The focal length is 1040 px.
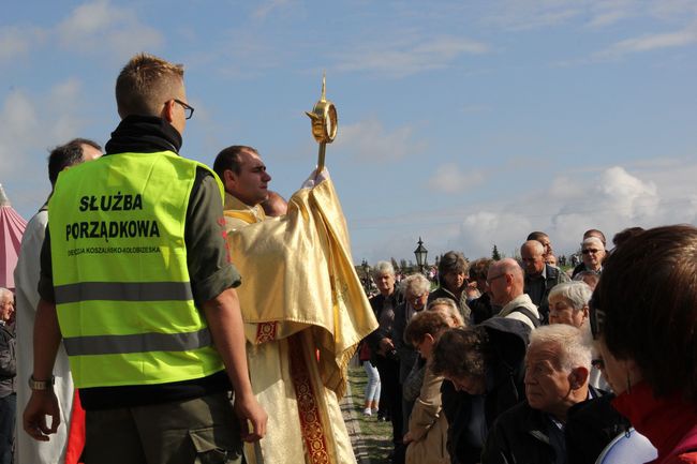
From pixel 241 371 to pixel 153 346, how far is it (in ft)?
1.03

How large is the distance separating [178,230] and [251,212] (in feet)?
7.21

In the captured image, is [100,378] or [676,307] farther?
[100,378]

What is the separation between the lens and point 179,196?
3.63 metres

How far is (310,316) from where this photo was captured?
525 cm

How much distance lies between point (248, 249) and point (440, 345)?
1114 millimetres

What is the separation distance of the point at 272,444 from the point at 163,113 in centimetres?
216

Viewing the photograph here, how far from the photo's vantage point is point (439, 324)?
264 inches

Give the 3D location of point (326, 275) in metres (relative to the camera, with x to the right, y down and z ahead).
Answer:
(-0.11, 0.23, 5.43)

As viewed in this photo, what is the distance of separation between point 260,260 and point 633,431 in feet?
9.48

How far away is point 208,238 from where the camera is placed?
364cm

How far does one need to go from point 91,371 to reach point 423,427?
285cm

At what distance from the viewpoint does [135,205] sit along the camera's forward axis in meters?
3.64

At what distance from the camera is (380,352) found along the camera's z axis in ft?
36.8

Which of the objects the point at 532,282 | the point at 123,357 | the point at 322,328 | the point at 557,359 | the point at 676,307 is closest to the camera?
the point at 676,307

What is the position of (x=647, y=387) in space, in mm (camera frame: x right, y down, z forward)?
(521, 271, 1814)

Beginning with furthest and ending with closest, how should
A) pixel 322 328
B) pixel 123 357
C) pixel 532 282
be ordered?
pixel 532 282
pixel 322 328
pixel 123 357

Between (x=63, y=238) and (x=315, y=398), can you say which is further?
(x=315, y=398)

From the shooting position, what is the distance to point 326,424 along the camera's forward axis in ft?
17.9

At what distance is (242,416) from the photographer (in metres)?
3.62

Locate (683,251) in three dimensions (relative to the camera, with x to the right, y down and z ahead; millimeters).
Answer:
(569, 33, 1764)

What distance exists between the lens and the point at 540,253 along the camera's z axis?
361 inches
